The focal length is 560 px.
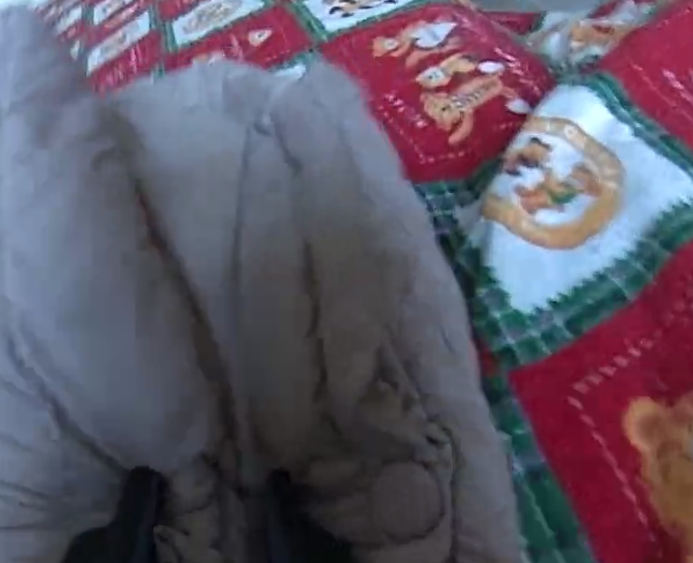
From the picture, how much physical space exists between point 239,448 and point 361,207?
61 millimetres

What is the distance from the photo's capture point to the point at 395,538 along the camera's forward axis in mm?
100

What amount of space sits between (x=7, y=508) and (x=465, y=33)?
272 mm

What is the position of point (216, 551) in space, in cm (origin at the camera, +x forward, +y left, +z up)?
(10.1, 2.4, -5.4)

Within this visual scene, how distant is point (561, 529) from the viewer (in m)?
0.102

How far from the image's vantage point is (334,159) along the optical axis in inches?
5.31

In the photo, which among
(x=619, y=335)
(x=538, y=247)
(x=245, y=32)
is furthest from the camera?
(x=245, y=32)

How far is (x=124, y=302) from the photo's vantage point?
0.106 m

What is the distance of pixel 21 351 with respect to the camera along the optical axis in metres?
0.101

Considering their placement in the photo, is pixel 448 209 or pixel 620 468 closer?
pixel 620 468

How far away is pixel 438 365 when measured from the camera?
11.5 cm

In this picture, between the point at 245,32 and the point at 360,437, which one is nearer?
the point at 360,437

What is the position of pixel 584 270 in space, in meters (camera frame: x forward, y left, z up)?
(0.134, -0.062, 0.004)

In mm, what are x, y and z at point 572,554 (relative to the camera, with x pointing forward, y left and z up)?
(98, -50, -52)

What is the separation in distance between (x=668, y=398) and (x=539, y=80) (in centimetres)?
15.3

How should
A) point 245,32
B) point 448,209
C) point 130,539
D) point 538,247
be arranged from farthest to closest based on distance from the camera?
point 245,32
point 448,209
point 538,247
point 130,539

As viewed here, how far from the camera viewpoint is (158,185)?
12.9 centimetres

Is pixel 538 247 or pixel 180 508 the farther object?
pixel 538 247

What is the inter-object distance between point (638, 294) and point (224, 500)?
0.108 m

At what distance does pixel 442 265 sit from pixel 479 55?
0.495 ft

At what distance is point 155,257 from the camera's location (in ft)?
0.378

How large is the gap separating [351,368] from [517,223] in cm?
6.7

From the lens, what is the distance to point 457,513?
0.336ft
